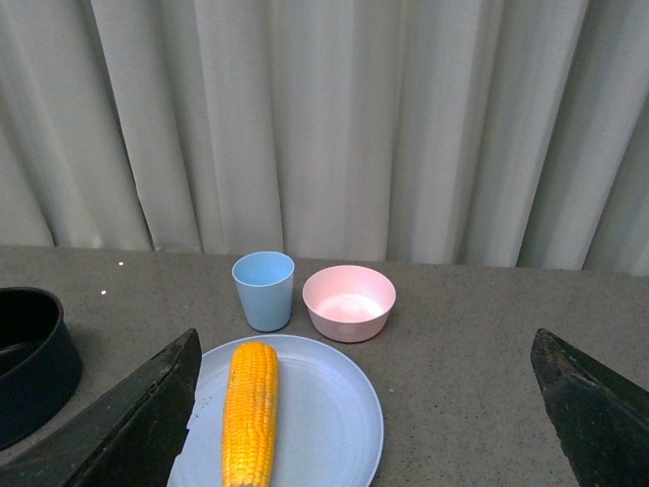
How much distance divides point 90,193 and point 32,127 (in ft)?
0.409

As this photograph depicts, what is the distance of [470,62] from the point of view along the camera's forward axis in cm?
50.5

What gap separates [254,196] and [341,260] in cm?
17.7

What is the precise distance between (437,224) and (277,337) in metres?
0.319

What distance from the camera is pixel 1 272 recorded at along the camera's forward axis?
25.62 inches

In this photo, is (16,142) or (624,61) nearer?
(624,61)

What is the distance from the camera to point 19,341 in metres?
0.486

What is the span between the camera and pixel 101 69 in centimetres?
55.4

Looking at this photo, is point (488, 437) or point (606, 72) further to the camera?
point (606, 72)

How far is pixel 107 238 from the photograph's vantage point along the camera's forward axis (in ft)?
2.287

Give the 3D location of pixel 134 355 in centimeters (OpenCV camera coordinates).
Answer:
(-23.3, 13.1, 49.1)

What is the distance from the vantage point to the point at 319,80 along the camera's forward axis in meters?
0.530

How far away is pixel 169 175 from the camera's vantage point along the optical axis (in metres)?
0.608

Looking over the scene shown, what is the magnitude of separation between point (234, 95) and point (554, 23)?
1.332ft

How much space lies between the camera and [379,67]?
522mm

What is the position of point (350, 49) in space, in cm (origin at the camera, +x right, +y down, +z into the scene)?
(3.1, -24.9, 50.1)

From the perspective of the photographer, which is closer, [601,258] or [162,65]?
[162,65]

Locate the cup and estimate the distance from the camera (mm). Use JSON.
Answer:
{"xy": [263, 289], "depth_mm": 477}
